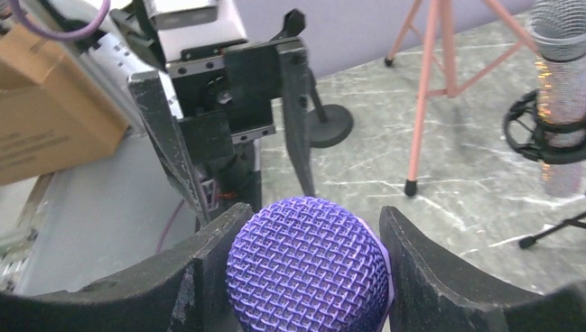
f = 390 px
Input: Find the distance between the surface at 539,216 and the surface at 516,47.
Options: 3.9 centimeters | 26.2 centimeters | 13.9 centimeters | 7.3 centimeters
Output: 26.2 centimeters
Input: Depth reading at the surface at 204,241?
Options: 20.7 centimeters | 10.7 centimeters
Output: 10.7 centimeters
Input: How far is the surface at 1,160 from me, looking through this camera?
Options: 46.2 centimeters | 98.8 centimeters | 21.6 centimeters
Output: 98.8 centimeters
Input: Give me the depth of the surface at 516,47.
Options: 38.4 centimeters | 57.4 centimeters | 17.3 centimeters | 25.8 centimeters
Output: 57.4 centimeters
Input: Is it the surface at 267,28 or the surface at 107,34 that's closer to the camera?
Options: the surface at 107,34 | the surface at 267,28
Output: the surface at 107,34
